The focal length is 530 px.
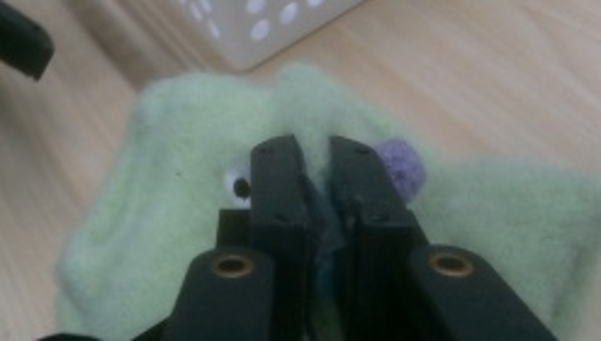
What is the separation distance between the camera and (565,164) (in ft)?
0.668

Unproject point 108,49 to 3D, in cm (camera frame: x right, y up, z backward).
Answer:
(-9.5, 5.9, -25.1)

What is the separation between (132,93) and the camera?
23.6 cm

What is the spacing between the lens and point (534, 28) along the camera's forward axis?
23.9 cm

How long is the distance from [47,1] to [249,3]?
0.456 ft

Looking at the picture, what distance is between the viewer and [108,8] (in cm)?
26.6

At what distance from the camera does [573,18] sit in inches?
9.44

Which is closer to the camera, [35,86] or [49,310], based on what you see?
[49,310]

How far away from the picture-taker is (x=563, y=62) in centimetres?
22.8

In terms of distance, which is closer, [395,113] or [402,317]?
[402,317]

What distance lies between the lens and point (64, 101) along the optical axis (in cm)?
23.7

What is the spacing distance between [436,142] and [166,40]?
5.34 inches

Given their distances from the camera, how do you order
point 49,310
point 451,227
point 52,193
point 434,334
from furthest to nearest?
point 52,193 → point 49,310 → point 451,227 → point 434,334

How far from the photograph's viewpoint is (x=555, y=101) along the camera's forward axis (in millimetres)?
218

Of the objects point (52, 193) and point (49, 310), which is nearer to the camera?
point (49, 310)

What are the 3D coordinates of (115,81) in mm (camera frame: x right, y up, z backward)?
(-87, 42, -241)

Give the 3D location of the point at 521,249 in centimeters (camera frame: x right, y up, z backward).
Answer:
(5.4, -1.9, -13.5)

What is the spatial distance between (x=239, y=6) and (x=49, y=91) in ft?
0.350

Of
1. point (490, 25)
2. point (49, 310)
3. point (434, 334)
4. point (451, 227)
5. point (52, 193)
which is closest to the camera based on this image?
point (434, 334)

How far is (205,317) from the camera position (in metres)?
0.061

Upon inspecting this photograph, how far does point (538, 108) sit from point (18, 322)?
21.4 cm

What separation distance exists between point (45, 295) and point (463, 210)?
0.488 ft
